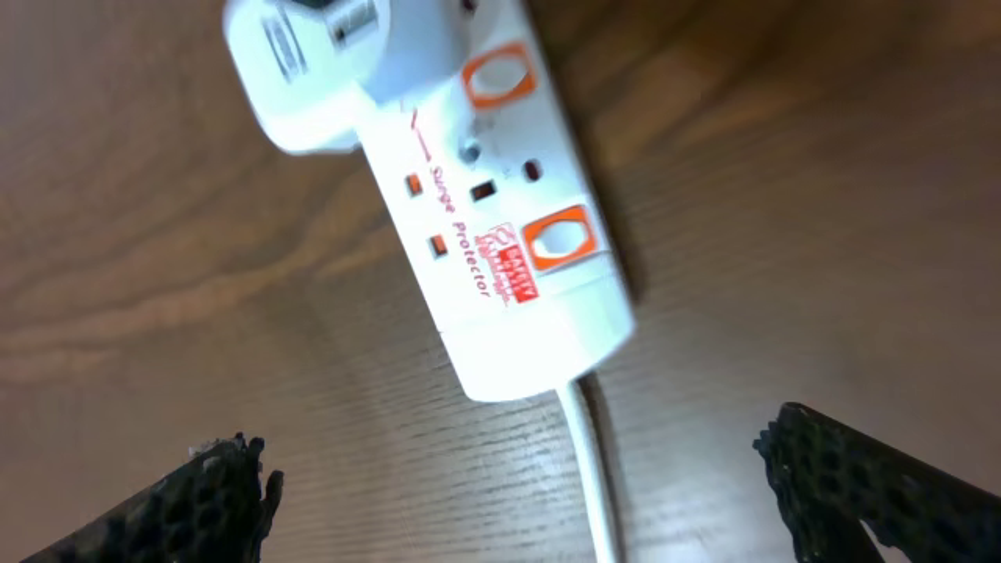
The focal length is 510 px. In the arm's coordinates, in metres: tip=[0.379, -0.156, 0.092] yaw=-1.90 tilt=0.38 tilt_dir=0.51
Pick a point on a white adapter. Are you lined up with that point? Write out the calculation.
White adapter: at (412, 77)
Where the gripper would land: (562, 346)
Error right in the picture ≈ -0.039 m
Error up in the picture ≈ 0.080 m
Picture right, in the arm's axes = (cos(yaw), sin(yaw)) = (cos(-1.90), sin(-1.90)) = (-0.323, -0.946)
Picture up, in the arm's axes = (-sin(yaw), cos(yaw)) = (0.946, -0.323)
Move = error right * picture right + error up * picture up = -0.039 * (-0.323, -0.946) + 0.080 * (0.946, -0.323) = (0.088, 0.011) m
New position = tip + move = (0.379, -0.156) + (0.088, 0.011) = (0.467, -0.145) m
Distance to move = sqrt(0.088^2 + 0.011^2) = 0.089 m
Lined up (within 0.02 m)? 0.089 >= 0.02, so no
